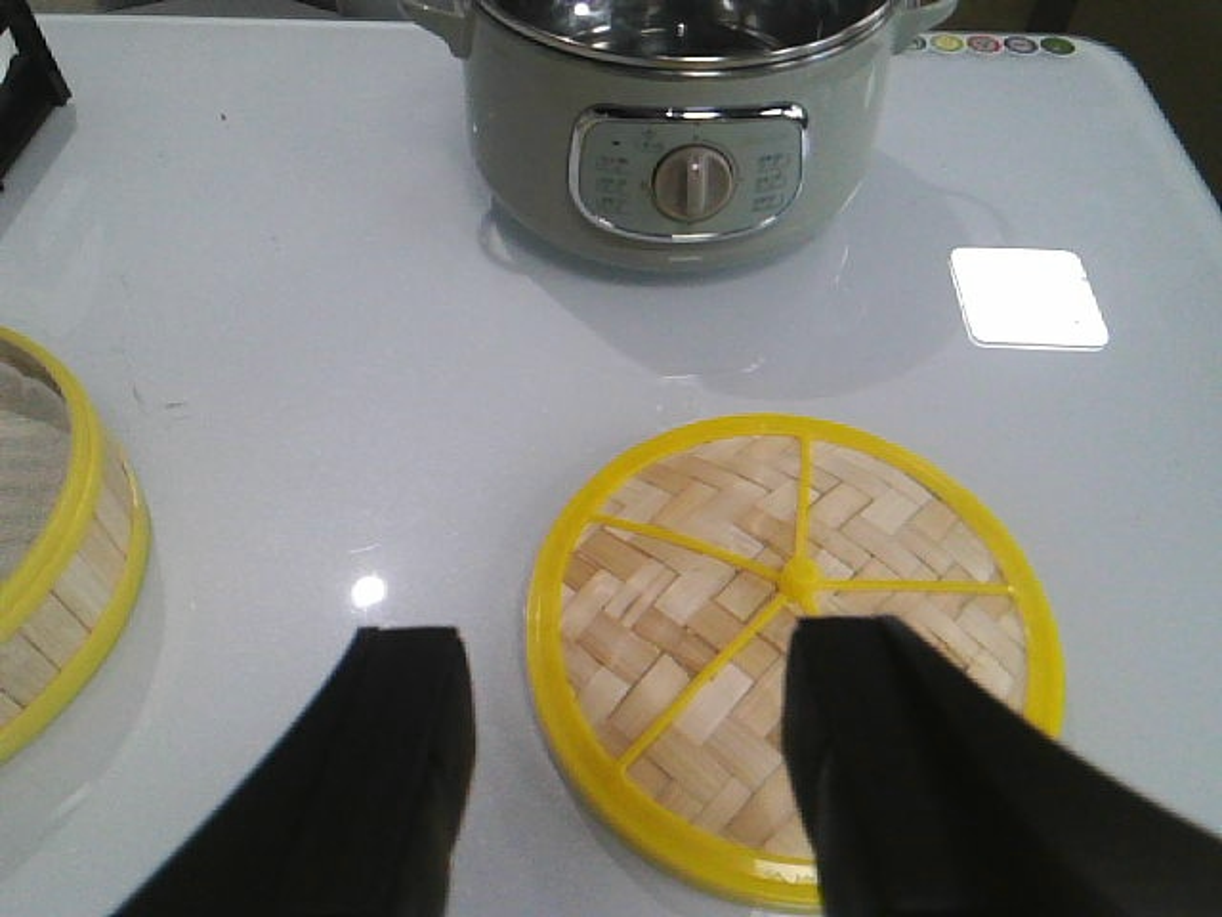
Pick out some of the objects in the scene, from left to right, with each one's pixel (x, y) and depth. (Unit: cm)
- bamboo steamer basket: [75, 518], 37.2 cm
- gray electric cooking pot: [634, 134], 46.0 cm
- bamboo steamer basket: [667, 597], 38.8 cm

